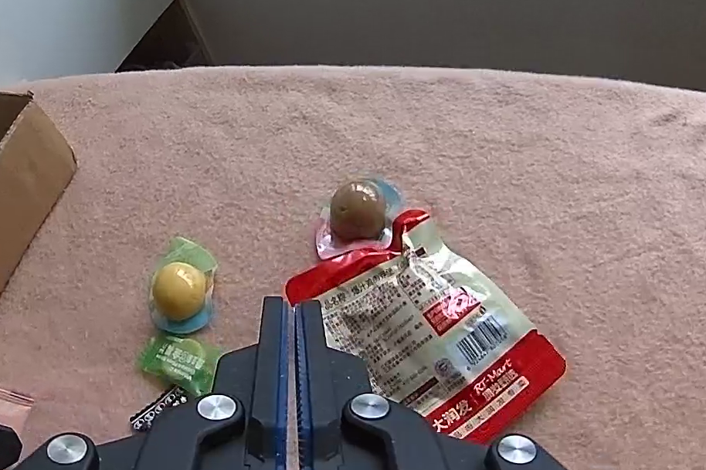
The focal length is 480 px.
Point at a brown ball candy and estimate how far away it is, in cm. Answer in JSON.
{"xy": [356, 210], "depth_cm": 21.0}
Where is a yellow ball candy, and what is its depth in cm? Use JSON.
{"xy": [180, 287], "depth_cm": 20.7}
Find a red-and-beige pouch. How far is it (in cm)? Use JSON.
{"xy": [446, 346], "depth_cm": 16.1}
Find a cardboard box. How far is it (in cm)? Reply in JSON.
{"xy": [12, 175], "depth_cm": 25.3}
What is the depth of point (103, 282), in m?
0.242
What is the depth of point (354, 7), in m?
0.717
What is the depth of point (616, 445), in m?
0.125
